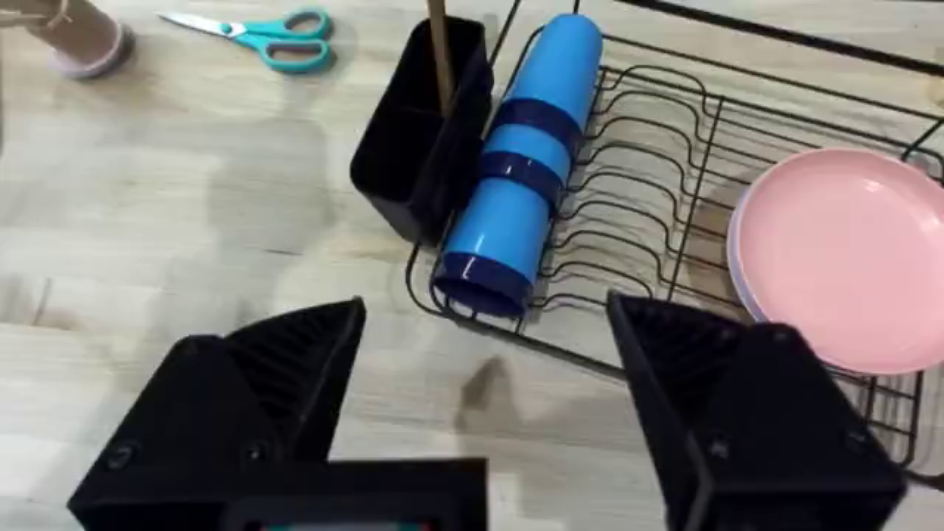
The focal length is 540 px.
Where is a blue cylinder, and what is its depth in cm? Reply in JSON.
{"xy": [525, 162], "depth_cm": 40.7}
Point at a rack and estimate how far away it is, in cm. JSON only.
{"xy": [665, 140], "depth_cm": 50.5}
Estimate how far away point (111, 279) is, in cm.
50.0
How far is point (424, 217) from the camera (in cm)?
39.7
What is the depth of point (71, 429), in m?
0.458
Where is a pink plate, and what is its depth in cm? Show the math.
Position in the image: (841, 258)
Endpoints: (835, 149), (835, 366)
Apparent size = 366 - 149 = 217 px
True size ≈ 17.3 cm
Distance from the camera = focal length · true size / apparent size = 540 · 17.3 / 217 = 43.1 cm
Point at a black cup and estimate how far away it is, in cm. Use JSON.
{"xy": [421, 126], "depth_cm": 41.5}
